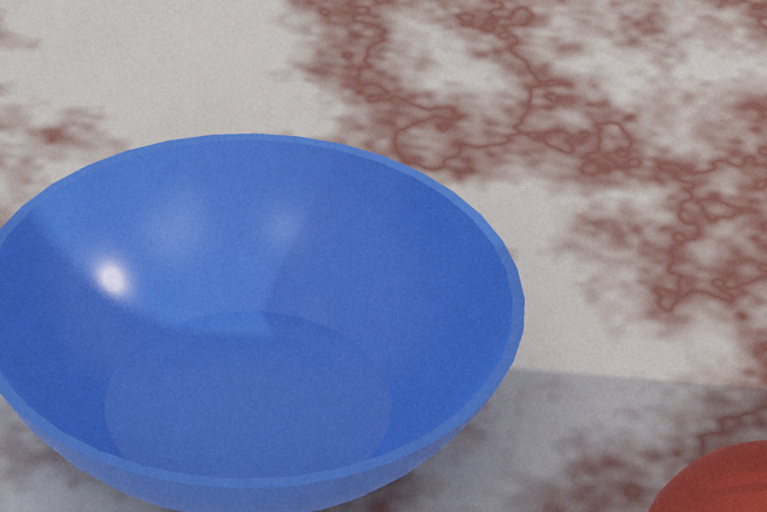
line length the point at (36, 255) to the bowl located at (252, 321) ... 0.061 m
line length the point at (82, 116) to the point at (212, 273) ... 0.097 m
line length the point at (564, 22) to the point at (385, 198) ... 0.153 m
